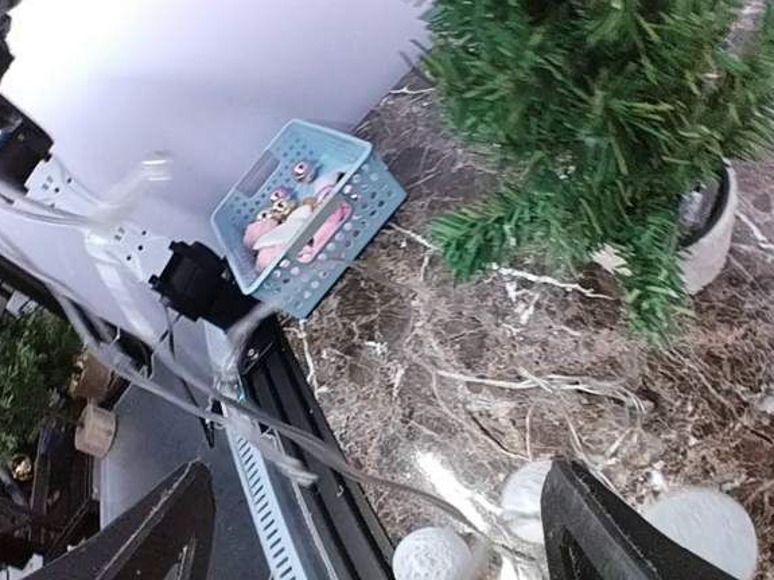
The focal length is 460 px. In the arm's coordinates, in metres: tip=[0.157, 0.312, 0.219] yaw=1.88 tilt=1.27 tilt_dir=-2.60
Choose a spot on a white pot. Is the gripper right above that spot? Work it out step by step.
White pot: at (704, 263)
Going straight down, the gripper lands at: (593, 539)
Error right in the image ≈ 0.115 m
Error up in the image ≈ 0.128 m
Image right, in the arm's axes = (cos(yaw), sin(yaw)) = (cos(1.88), sin(1.88)) = (-0.304, 0.953)
Image up, in the arm's axes = (-sin(yaw), cos(yaw)) = (-0.953, -0.304)
Move = error right × image right + error up × image up = 0.115 × (-0.304, 0.953) + 0.128 × (-0.953, -0.304) = (-0.157, 0.071) m
Target = tip + move = (0.157, 0.312) + (-0.157, 0.071) = (0.000, 0.383) m
Distance to move = √((-0.157)² + 0.071²) = 0.172 m
Lined up (within 0.02 m)? 0.172 ≥ 0.02, so no
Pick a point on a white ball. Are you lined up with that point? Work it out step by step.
White ball: at (432, 553)
Going straight down, the gripper lands at: (593, 539)
Error right in the image ≈ -0.093 m
Error up in the image ≈ 0.005 m (measured in the arm's xy plane; from this camera angle, the point appears below the landing spot)
Image right, in the arm's axes = (cos(yaw), sin(yaw)) = (cos(1.88), sin(1.88)) = (-0.304, 0.953)
Image up, in the arm's axes = (-sin(yaw), cos(yaw)) = (-0.953, -0.304)
Move = error right × image right + error up × image up = -0.093 × (-0.304, 0.953) + 0.005 × (-0.953, -0.304) = (0.024, -0.090) m
Target = tip + move = (0.157, 0.312) + (0.024, -0.090) = (0.181, 0.222) m
Distance to move = √(0.024² + (-0.090)²) = 0.093 m
Lined up (within 0.02 m)? 0.093 ≥ 0.02, so no
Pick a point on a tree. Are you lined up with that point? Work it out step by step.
Tree: at (579, 61)
Going straight down, the gripper lands at: (593, 539)
Error right in the image ≈ 0.082 m (measured in the arm's xy plane; from this camera angle, the point appears left of the landing spot)
Error up in the image ≈ 0.109 m
Image right, in the arm's axes = (cos(yaw), sin(yaw)) = (cos(1.88), sin(1.88)) = (-0.304, 0.953)
Image up, in the arm's axes = (-sin(yaw), cos(yaw)) = (-0.953, -0.304)
Move = error right × image right + error up × image up = 0.082 × (-0.304, 0.953) + 0.109 × (-0.953, -0.304) = (-0.129, 0.045) m
Target = tip + move = (0.157, 0.312) + (-0.129, 0.045) = (0.028, 0.357) m
Distance to move = √((-0.129)² + 0.045²) = 0.137 m
Lined up (within 0.02 m)? 0.137 ≥ 0.02, so no
